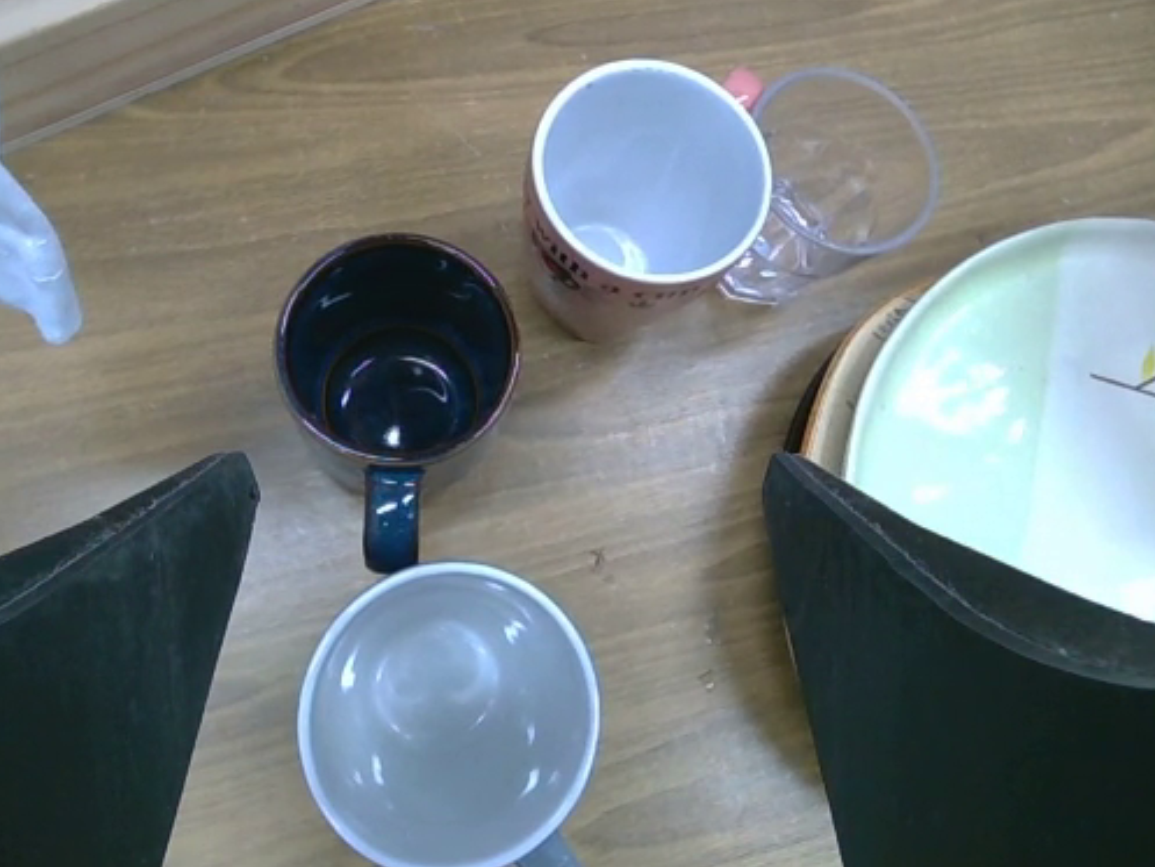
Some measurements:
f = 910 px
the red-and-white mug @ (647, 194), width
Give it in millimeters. 74 mm.
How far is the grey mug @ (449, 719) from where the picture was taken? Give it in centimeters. 27.8 cm.
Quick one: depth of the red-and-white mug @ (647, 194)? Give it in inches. 12.1 in.
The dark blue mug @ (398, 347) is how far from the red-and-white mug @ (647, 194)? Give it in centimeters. 9.8 cm.
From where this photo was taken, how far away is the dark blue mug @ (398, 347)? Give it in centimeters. 30.0 cm.
